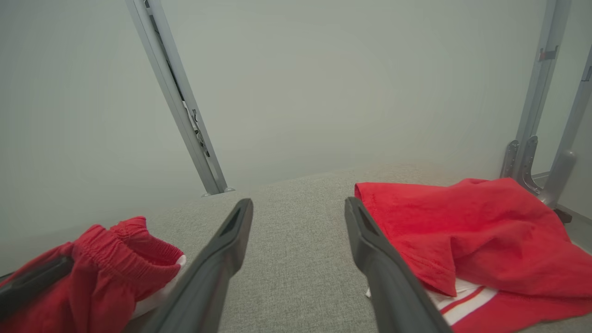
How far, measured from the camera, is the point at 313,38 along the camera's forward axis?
0.584 metres

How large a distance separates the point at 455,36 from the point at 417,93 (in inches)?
6.42

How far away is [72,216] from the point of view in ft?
2.537

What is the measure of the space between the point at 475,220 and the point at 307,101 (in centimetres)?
52.8

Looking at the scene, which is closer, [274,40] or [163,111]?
[274,40]

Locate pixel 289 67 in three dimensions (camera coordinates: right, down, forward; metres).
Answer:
(-0.016, -0.319, 0.615)

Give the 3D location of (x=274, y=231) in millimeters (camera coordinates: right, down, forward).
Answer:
(-28, 62, 308)

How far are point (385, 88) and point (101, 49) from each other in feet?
2.488

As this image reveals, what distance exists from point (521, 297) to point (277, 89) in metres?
0.632

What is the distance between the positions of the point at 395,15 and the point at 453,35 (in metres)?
0.172

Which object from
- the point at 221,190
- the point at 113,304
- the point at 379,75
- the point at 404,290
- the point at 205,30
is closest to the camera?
the point at 404,290

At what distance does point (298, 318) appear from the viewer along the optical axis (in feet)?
0.655

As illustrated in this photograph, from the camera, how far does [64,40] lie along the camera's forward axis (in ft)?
1.767

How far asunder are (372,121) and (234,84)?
0.415 metres

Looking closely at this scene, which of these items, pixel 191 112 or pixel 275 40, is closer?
pixel 275 40

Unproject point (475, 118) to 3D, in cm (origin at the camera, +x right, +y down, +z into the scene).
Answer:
(56.2, -21.0, 69.6)

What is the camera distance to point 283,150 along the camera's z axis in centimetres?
72.5

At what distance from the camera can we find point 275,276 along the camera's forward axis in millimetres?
240

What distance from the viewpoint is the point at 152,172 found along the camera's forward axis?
0.724 m

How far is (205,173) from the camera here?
74.9 cm

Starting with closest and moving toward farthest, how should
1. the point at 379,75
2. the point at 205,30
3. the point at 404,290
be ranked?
the point at 404,290, the point at 205,30, the point at 379,75

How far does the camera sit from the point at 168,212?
0.428m
